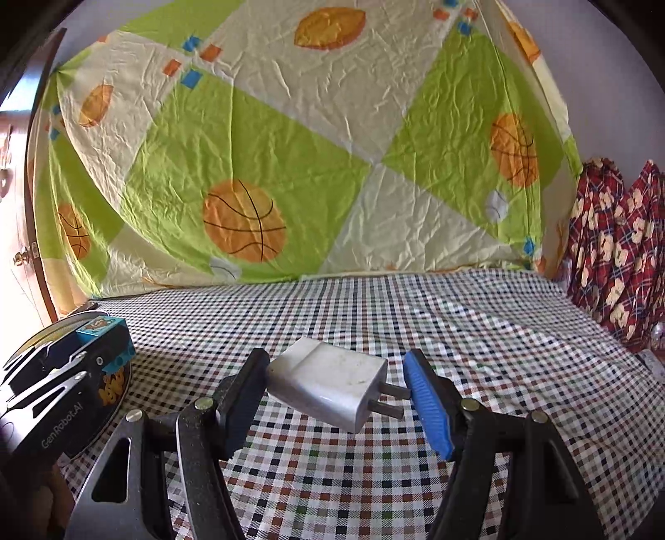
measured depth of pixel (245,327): 347 mm
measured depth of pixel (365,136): 374 mm
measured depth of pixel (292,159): 384 mm
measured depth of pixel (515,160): 372 mm
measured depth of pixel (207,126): 345 mm
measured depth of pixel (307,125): 362 mm
